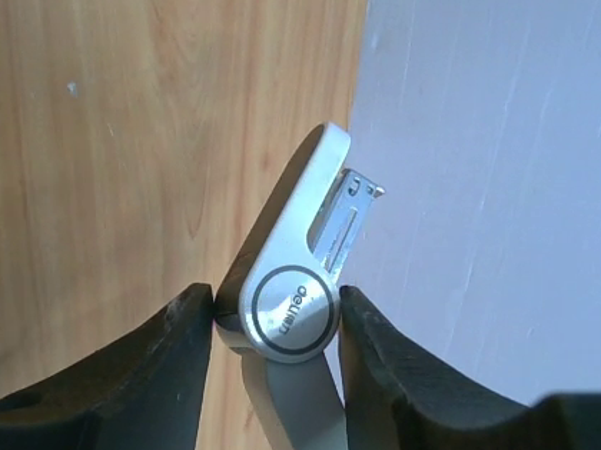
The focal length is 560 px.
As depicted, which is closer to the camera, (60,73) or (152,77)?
(60,73)

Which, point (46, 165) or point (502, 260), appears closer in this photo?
point (46, 165)

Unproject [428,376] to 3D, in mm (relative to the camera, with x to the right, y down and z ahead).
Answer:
(20, 23, 85)

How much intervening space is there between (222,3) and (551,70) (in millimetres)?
173

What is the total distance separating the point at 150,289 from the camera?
19.1 cm

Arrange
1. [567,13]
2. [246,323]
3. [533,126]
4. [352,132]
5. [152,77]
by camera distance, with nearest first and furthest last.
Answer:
[246,323], [152,77], [567,13], [533,126], [352,132]

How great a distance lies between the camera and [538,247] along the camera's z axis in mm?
301

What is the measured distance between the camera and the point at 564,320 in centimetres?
30.9

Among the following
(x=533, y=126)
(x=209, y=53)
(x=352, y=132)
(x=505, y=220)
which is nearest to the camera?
(x=209, y=53)

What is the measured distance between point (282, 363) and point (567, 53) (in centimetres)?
22.6

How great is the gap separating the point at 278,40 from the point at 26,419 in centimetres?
19.0

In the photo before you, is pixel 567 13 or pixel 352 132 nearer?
pixel 567 13

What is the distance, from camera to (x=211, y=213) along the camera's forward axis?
214 mm

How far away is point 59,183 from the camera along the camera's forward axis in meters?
0.142

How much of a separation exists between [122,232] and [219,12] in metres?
0.079

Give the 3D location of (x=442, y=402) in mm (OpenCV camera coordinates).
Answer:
(19, 23, 74)

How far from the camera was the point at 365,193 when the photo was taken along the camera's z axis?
143mm

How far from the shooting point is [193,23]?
0.173m

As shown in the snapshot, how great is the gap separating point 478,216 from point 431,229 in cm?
2.8

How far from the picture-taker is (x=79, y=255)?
15.6 cm

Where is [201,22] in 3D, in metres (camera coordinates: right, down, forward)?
(-0.032, -0.064, 0.176)

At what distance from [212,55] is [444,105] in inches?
6.11

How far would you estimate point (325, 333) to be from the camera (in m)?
0.125
